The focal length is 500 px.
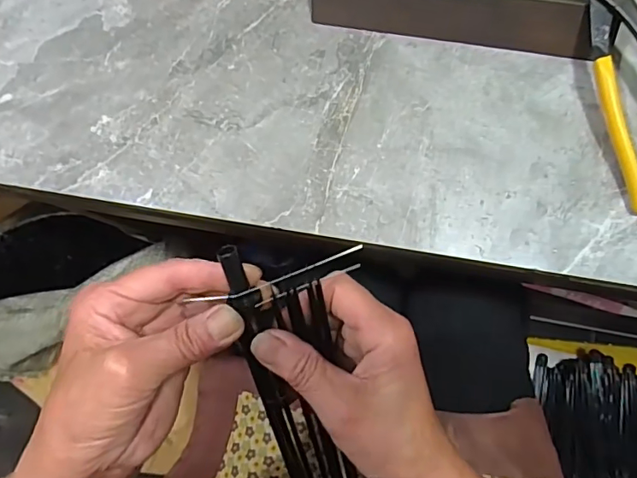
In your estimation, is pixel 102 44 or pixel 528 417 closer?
pixel 102 44

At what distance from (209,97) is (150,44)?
65 mm

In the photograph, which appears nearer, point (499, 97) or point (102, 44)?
point (499, 97)

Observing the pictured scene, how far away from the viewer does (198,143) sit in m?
0.362

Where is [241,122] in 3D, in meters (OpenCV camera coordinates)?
(-0.054, -0.084, 0.361)

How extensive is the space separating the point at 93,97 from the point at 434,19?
0.255 meters

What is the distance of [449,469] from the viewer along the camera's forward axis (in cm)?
27.3

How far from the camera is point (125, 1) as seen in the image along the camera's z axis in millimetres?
393

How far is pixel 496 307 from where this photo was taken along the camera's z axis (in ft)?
1.623

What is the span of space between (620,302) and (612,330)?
0.064m

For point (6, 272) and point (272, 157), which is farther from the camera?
point (6, 272)

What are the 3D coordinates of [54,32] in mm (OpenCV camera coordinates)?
(-199, -159, 397)

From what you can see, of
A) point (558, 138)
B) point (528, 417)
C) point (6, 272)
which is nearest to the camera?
point (558, 138)

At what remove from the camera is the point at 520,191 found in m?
0.326

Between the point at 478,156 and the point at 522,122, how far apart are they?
0.041 metres

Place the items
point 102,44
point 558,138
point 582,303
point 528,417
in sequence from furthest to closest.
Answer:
point 582,303, point 528,417, point 102,44, point 558,138

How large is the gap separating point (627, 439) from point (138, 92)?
102.9 cm

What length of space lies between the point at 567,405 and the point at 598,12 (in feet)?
2.838

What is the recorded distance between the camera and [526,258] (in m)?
0.316

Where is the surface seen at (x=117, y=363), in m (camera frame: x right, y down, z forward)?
(-0.094, 0.058, 0.255)

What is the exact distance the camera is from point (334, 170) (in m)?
0.345

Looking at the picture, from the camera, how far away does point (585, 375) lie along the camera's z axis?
0.968 metres

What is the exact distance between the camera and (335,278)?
0.927 ft
